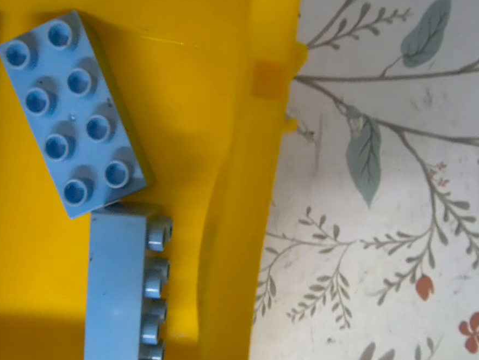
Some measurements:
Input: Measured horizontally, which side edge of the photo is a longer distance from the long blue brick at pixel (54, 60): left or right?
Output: right
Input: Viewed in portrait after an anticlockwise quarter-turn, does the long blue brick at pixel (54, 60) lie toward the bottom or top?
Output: bottom
